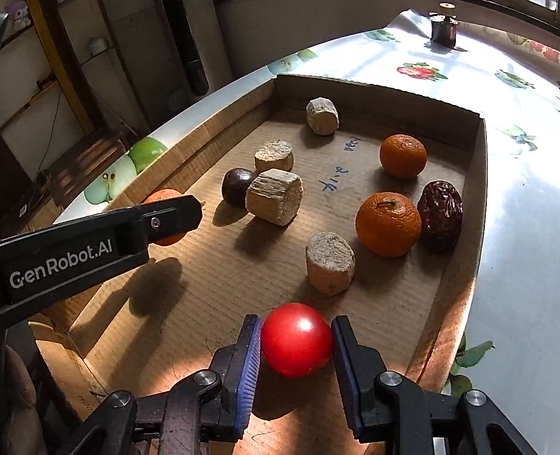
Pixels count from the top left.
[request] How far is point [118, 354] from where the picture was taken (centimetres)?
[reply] 13.9 cm
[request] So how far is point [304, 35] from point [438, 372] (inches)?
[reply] 66.8 in
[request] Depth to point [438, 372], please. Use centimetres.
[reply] 8.1 cm
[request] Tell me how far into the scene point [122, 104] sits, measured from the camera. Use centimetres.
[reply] 158.4 cm
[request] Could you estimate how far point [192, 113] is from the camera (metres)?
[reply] 0.277 m
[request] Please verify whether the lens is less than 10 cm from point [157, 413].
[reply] Yes
